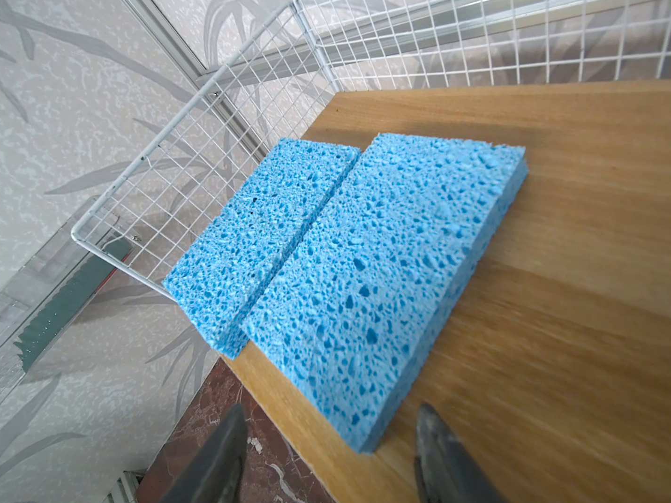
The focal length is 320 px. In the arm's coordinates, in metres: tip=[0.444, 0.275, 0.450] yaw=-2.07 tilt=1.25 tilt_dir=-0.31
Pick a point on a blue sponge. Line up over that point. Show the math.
Blue sponge: pixel (346, 319)
Going straight down, the gripper lands at: (339, 426)
Gap right in the picture: about 0.005 m
Gap up in the picture: about 0.032 m
Picture right, in the arm's axes = (cos(yaw), sin(yaw)) = (cos(-2.07), sin(-2.07)) = (-0.479, -0.878)
Picture up, in the arm's axes = (-sin(yaw), cos(yaw)) = (0.878, -0.479)
Move = gap right * picture right + gap up * picture up = 0.005 * (-0.479, -0.878) + 0.032 * (0.878, -0.479) = (0.026, -0.020) m
Goal = tip + move = (0.444, 0.275) + (0.026, -0.020) = (0.470, 0.255) m
Distance to move = sqrt(0.026^2 + (-0.020)^2) = 0.033 m
Lined up before moving (within 0.02 m)? 0.033 >= 0.02, so no
